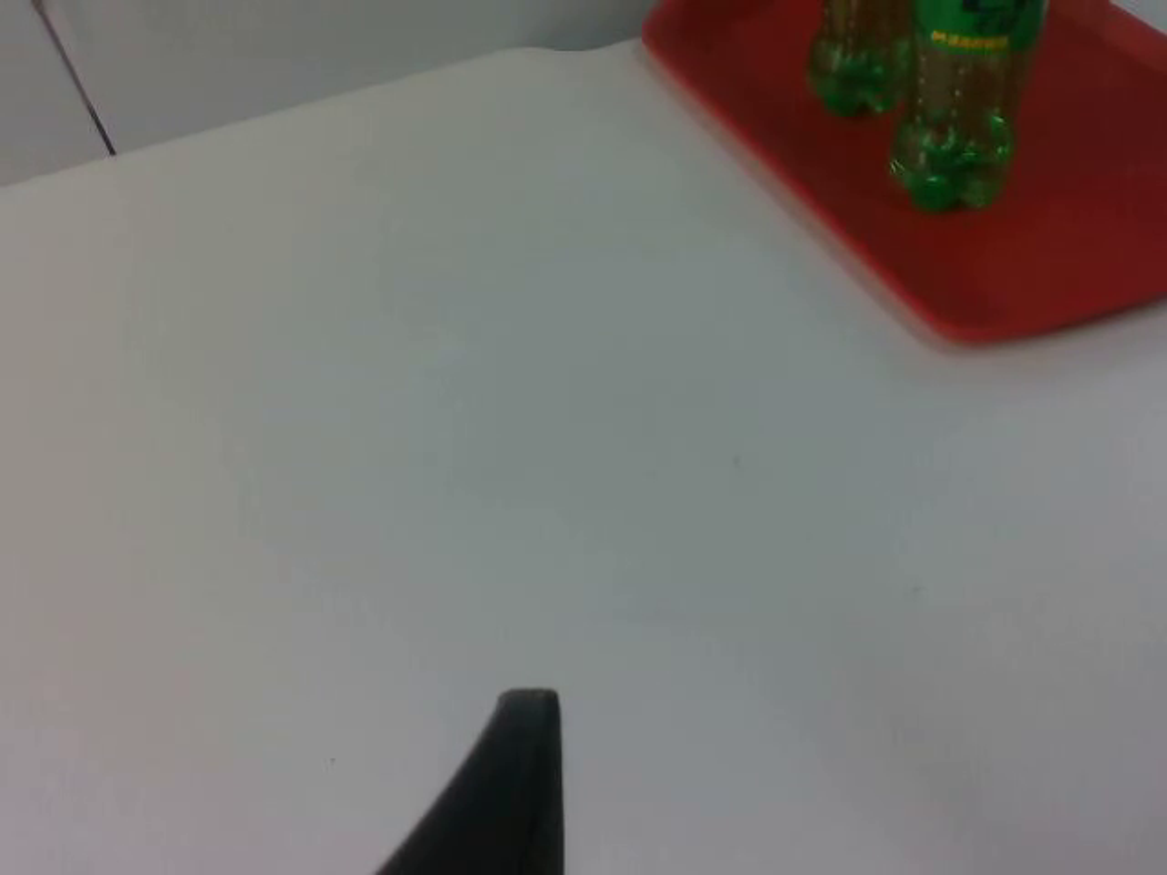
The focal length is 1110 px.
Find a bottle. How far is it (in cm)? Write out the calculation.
Position in the image: (974, 44)
Edges: (908, 92), (1015, 109)
Apparent size = sqrt((1015 - 908)**2 + (109 - 92)**2) = 108 px
True size ~ 5.3 cm
Distance from the camera = focal length * true size / apparent size = 1110 * 5.3 / 108 = 54.5 cm
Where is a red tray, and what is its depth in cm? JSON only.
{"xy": [1067, 250], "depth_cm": 56.6}
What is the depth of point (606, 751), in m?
0.42
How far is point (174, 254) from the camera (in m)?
0.64
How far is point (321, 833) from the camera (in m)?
0.41
